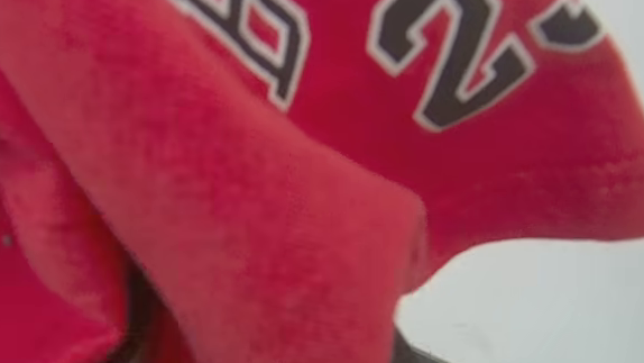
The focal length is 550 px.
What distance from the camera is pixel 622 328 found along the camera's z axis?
512mm

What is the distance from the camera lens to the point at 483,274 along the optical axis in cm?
58.3

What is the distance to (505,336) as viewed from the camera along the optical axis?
591 millimetres

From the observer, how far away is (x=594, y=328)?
0.529 m

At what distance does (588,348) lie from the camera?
1.769 ft

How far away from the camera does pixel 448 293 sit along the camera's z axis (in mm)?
620

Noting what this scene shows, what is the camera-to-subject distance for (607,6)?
437 millimetres
